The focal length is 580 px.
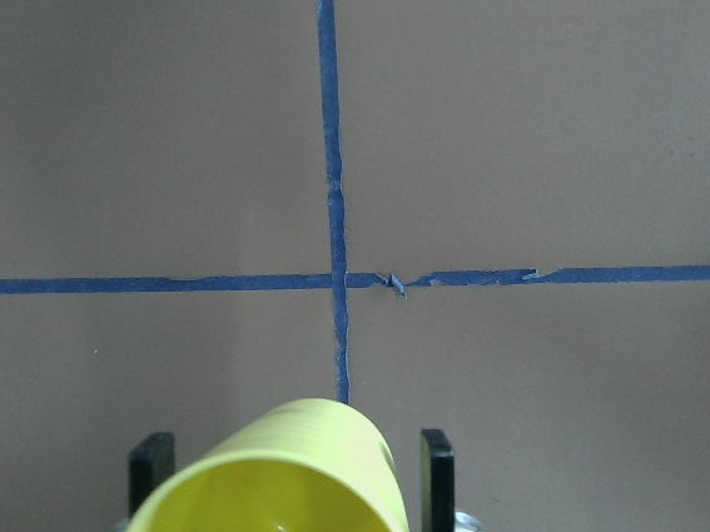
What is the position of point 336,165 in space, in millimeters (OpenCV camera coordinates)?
(-11, -61, 352)

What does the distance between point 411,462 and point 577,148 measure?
0.235 meters

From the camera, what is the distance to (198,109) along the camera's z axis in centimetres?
34.5

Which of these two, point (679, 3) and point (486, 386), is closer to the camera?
point (679, 3)

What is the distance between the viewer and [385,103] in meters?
0.342

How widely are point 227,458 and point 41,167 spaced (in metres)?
0.273

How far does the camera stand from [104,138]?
35.1 cm

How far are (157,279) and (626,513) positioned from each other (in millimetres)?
363

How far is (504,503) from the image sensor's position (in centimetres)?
41.1

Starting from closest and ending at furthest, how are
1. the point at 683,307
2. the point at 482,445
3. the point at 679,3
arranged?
1. the point at 679,3
2. the point at 683,307
3. the point at 482,445

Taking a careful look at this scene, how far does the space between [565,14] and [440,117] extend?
0.089 meters

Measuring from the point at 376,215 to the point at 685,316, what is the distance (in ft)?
0.686

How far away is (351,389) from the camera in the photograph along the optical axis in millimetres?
391

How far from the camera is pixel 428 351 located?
15.03 inches

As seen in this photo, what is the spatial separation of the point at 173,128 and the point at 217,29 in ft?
0.207

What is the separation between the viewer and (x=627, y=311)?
14.63 inches

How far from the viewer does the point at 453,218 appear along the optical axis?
35.9cm

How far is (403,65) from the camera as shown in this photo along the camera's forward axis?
33.6 centimetres

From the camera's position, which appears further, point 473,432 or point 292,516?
point 473,432

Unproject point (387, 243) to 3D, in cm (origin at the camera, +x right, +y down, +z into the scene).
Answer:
(2.0, -1.4, 36.4)

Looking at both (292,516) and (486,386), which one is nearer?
(292,516)

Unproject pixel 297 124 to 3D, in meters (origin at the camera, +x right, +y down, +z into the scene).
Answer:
(-0.034, -0.085, 0.346)

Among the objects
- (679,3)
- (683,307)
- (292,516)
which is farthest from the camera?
(683,307)
